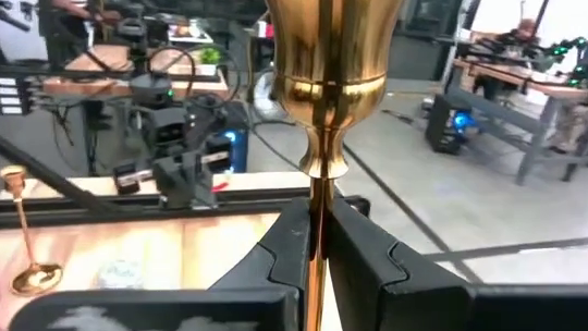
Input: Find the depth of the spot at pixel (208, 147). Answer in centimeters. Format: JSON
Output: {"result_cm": 57.1}
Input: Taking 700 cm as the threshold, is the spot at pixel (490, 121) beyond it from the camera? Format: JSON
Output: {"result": false}
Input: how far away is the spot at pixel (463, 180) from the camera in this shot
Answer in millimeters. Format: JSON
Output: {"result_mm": 3161}
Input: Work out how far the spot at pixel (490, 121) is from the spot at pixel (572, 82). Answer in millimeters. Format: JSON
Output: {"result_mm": 771}
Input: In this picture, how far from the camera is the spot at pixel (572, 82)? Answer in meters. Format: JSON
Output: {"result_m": 3.169}
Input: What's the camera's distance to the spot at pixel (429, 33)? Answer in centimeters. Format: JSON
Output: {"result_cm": 521.3}
